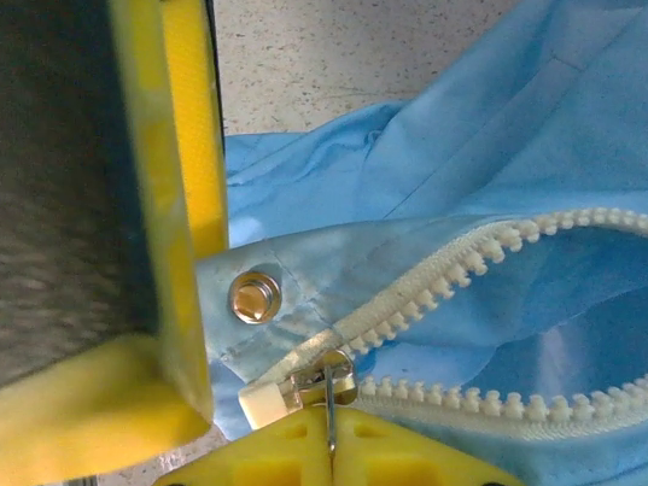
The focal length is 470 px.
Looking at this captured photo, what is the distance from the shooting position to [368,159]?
0.272 m

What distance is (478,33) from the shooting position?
31.5 centimetres

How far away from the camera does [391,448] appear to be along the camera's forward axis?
7.2 centimetres

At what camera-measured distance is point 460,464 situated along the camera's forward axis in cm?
6.7

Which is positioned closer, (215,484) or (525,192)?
(215,484)

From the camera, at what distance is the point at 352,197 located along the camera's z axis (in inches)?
10.46

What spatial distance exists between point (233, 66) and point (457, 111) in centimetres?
15.2

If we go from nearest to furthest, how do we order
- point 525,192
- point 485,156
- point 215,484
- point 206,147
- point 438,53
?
point 215,484 → point 206,147 → point 525,192 → point 485,156 → point 438,53

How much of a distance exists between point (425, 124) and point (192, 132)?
20.1 centimetres

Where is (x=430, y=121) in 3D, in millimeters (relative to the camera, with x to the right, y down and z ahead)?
(61, -70, 272)

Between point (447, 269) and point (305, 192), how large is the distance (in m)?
0.161

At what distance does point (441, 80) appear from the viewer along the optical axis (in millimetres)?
279

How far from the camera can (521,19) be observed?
27.7 cm

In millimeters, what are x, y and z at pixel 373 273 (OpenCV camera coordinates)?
(12, 8, 119)

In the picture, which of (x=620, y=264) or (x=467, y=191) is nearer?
(x=620, y=264)

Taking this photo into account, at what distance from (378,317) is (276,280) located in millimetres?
26

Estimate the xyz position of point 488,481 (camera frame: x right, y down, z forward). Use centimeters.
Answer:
(2.2, 3.2, 6.2)

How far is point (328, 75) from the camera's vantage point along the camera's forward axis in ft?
1.013

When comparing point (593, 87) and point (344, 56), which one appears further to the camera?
point (344, 56)

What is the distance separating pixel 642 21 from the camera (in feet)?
0.824

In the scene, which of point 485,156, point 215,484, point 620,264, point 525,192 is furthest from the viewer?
point 485,156

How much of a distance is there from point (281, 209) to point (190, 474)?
210 mm

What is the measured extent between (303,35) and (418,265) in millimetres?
261
